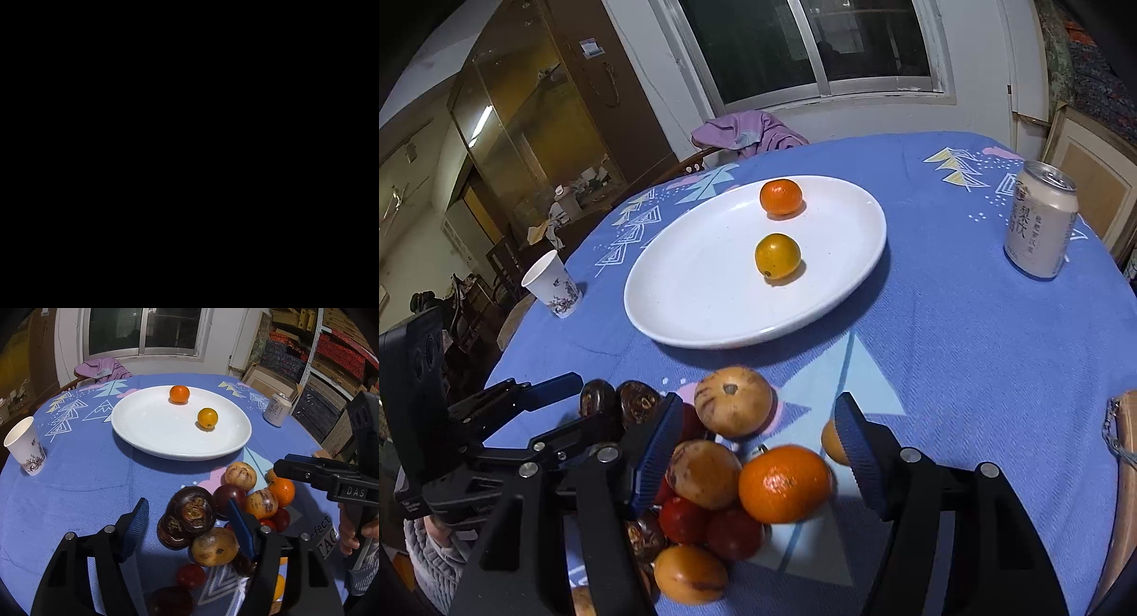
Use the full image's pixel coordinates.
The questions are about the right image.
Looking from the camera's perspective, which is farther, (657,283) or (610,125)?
(610,125)

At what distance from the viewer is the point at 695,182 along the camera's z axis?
51.7 cm

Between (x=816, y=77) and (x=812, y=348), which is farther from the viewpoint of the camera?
(x=816, y=77)

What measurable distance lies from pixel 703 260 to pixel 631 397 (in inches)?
7.02

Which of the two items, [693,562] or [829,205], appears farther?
[829,205]

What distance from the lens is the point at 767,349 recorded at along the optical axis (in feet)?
0.71

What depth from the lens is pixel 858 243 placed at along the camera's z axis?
24.2 cm

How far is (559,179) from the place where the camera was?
4.041ft

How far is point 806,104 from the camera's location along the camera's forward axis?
103.0cm

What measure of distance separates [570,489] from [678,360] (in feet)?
0.59

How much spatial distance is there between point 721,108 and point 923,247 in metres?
1.45

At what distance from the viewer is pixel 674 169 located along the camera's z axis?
1.03 meters

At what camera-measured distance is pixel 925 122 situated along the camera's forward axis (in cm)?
88.8

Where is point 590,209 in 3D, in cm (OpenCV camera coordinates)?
(-75.1, -50.7, 106.5)

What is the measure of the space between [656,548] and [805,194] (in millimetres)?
360

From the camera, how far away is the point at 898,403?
0.520 ft

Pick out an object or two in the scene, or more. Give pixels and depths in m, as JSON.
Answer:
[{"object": "brown fruit", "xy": [703, 474], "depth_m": 0.129}]

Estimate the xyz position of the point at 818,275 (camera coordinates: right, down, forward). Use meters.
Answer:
(0.049, -0.041, 0.240)
